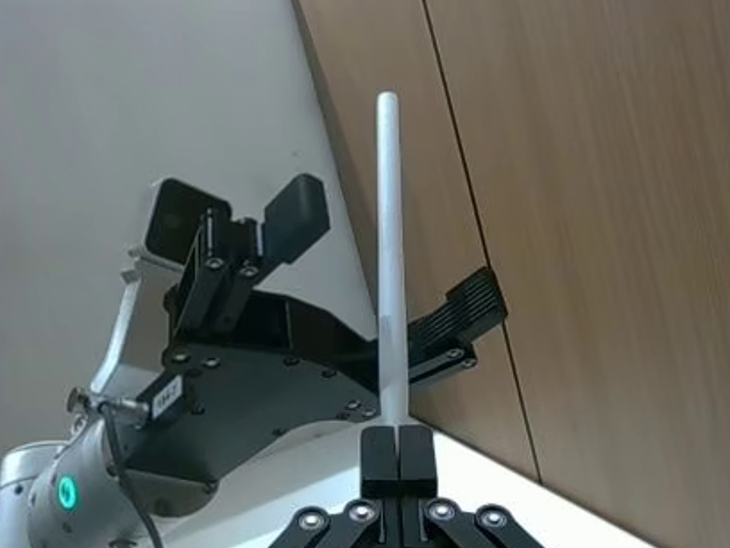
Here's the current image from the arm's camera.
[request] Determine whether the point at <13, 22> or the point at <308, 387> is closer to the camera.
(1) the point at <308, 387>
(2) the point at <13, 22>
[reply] 1
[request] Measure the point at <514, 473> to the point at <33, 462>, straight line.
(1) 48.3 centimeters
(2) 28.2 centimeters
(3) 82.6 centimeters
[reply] 1
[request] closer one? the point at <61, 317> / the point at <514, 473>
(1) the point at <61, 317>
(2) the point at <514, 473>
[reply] 2
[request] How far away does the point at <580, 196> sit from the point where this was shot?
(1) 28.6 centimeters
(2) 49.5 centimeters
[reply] 2
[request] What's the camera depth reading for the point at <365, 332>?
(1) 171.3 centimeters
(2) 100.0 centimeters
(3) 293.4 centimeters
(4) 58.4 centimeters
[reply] 2
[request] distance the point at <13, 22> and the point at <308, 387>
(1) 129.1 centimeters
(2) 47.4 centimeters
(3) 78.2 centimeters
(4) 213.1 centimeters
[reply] 3
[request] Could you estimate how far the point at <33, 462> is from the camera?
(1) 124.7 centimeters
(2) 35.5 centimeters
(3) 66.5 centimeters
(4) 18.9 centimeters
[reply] 2
